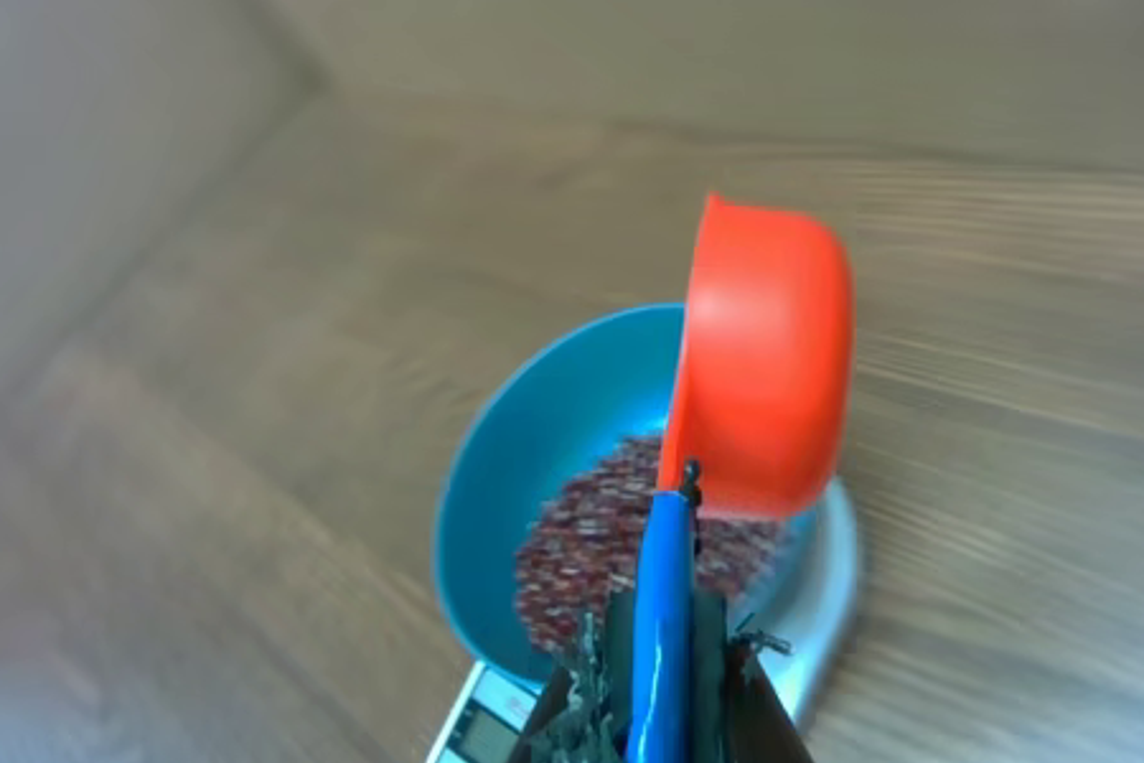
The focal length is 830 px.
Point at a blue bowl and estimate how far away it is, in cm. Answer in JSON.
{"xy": [583, 395], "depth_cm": 39.3}
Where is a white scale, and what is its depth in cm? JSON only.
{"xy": [809, 616], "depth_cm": 33.8}
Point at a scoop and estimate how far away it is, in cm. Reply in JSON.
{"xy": [763, 364], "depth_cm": 14.0}
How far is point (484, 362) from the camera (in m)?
0.56
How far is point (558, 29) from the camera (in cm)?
61.2
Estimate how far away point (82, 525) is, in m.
0.64
